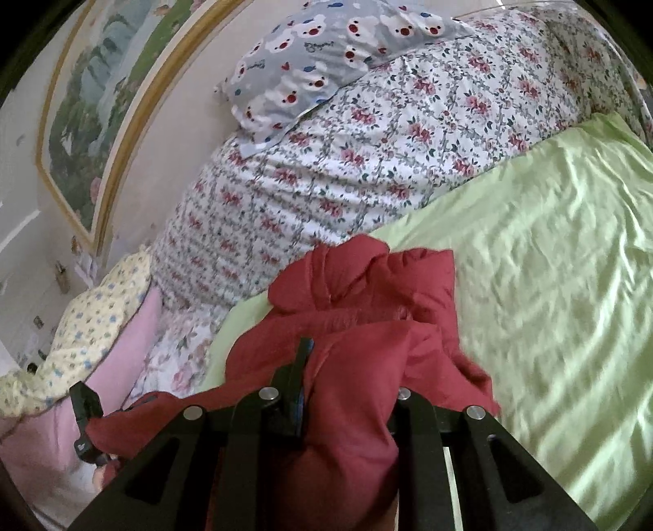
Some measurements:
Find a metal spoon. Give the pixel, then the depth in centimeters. Not visible
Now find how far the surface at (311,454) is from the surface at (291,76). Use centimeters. 55.2
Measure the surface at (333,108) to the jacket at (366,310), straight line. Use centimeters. 41.1
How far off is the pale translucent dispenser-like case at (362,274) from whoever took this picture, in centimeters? Pale translucent dispenser-like case not found
